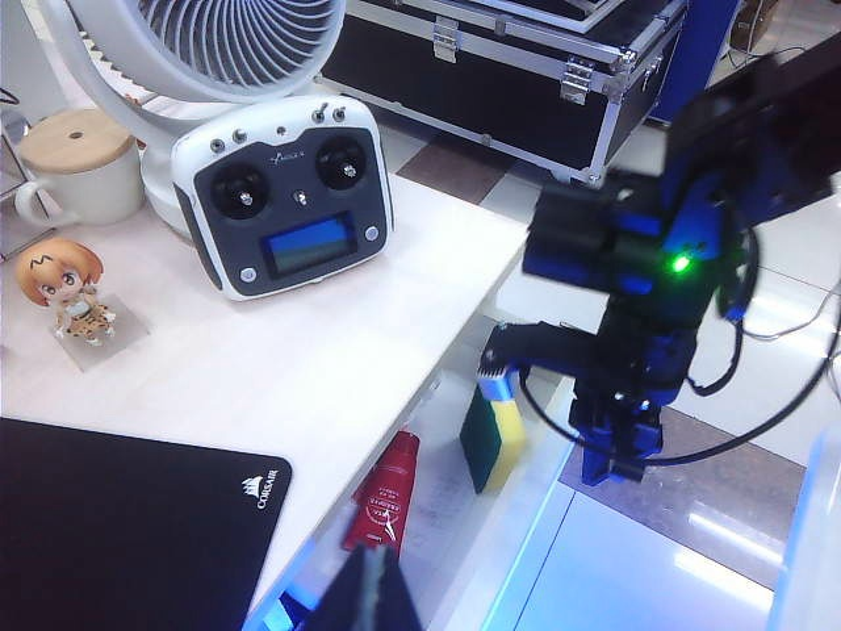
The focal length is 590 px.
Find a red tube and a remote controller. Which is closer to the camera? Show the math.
Red tube: pixel (384, 494), depth ≈ 57.6 cm
Remote controller: pixel (291, 196), depth ≈ 50.1 cm
Depths: 50.1 < 57.6
Closer to the camera: remote controller
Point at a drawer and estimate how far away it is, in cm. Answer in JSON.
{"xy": [534, 513], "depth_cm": 46.0}
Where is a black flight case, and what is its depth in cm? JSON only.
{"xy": [524, 67], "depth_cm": 167.4}
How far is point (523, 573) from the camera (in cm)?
114.1
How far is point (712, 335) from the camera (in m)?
1.55
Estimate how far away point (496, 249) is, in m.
0.61
